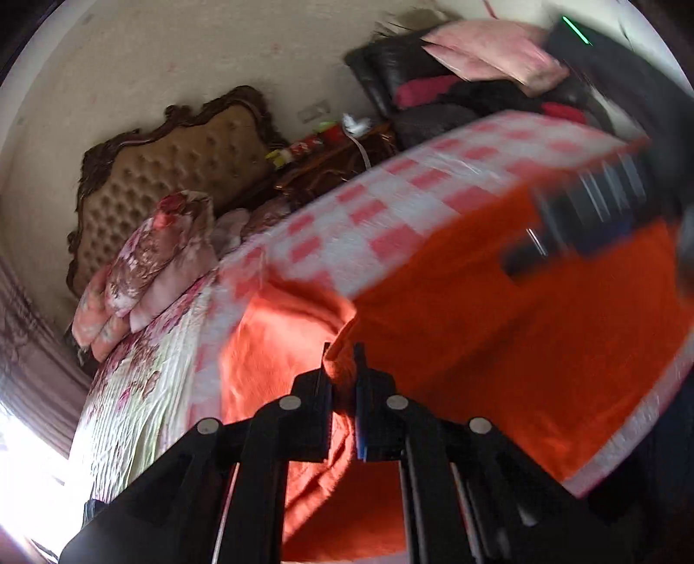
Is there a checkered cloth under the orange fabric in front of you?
Yes, a checkered cloth lies under the orange fabric.
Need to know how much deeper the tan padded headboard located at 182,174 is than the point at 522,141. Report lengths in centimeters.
89.3
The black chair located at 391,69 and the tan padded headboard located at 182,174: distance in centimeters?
125.7
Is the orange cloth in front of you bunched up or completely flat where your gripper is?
It is bunched up at your gripper.
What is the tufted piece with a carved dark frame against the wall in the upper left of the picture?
A bed headboard
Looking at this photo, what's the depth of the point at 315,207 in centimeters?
54.6
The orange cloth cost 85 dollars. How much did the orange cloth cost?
The orange cloth cost 85 dollars.
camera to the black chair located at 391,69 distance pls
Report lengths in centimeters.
94.4
